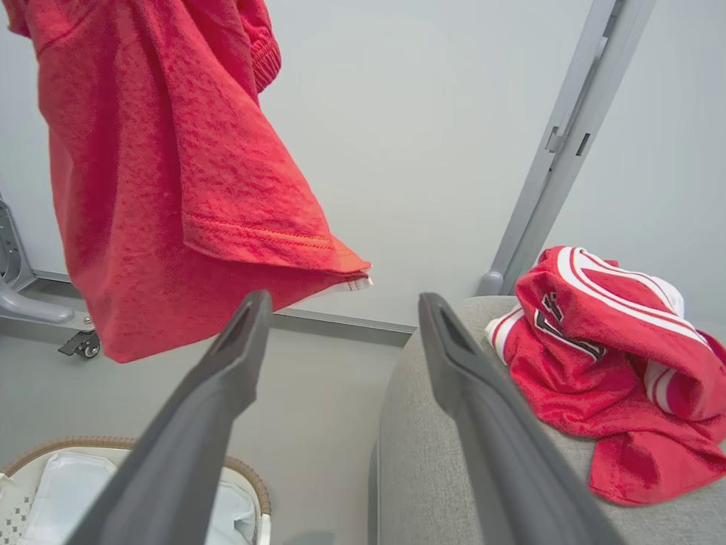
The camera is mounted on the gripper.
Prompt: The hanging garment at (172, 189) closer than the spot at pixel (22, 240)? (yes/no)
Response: yes

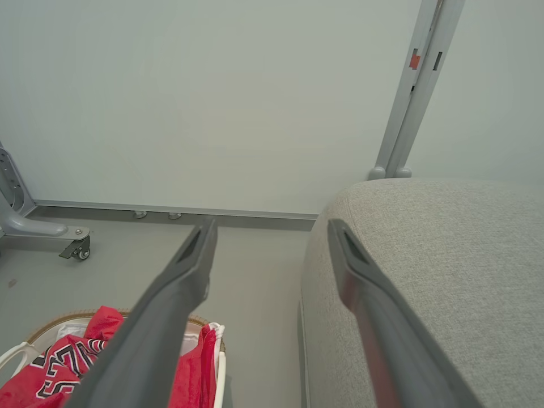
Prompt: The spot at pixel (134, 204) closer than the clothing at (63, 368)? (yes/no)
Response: no

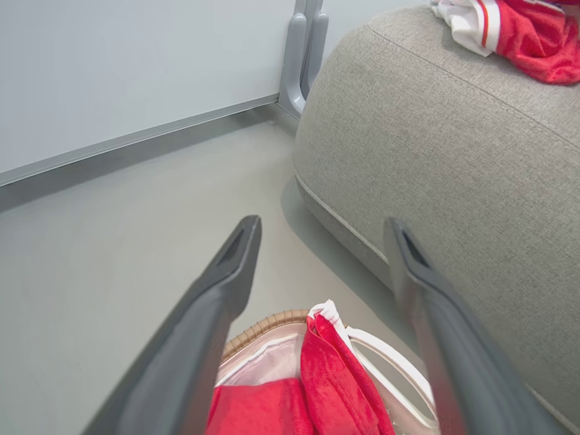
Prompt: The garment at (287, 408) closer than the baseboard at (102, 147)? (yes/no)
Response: yes

